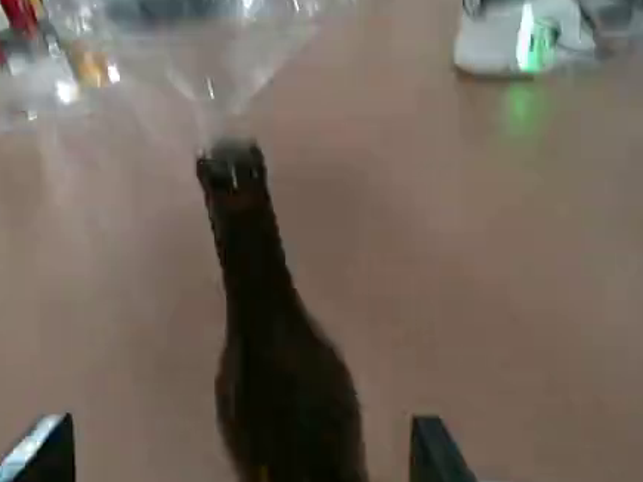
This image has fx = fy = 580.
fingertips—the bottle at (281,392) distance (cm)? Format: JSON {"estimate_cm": 13.9}
